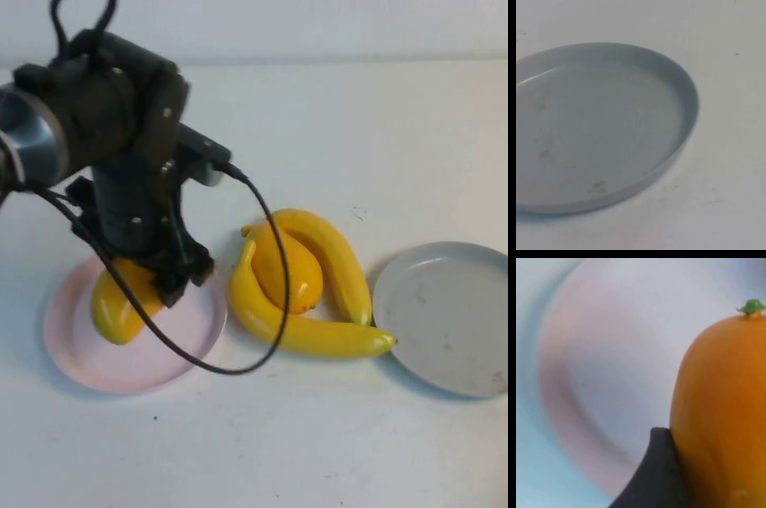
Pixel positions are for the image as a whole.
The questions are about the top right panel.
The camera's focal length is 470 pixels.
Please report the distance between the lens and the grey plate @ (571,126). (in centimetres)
36.5 cm.

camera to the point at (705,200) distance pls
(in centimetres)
29.8 cm.

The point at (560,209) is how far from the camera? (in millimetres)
293 mm.

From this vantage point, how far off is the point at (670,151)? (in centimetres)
33.1 cm.

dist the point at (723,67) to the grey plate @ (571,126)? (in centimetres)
14.3 cm.

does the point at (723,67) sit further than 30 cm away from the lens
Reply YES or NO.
YES.

